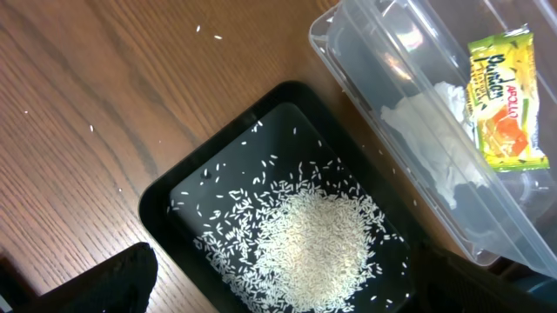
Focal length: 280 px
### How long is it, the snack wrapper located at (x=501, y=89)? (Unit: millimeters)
around 132 mm

